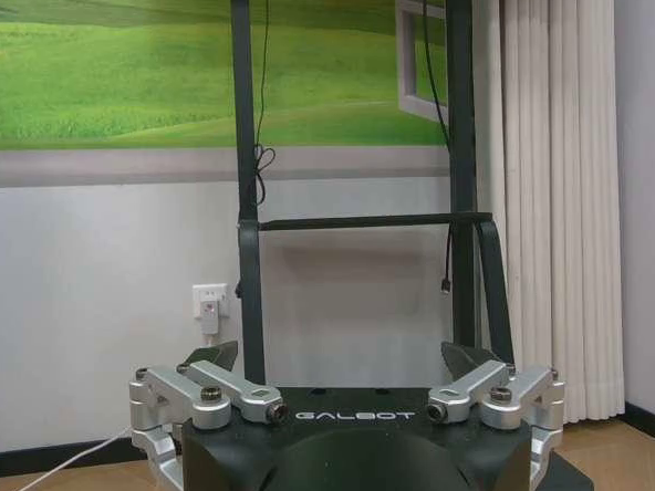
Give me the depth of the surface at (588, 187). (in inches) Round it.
Approximately 44 inches.
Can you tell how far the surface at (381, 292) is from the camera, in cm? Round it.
117 centimetres, roughly.
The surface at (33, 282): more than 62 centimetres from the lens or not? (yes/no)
Yes
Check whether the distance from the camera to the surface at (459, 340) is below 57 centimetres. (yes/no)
No
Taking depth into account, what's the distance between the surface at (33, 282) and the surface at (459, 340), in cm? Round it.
That's roughly 103 centimetres.
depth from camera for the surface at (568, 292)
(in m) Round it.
The depth is 1.11 metres.
